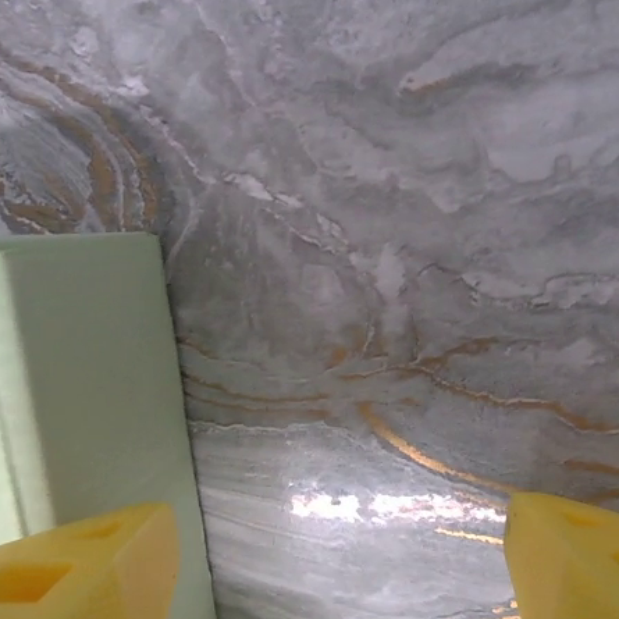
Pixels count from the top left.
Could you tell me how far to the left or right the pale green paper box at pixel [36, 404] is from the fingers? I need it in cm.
4.6 centimeters left
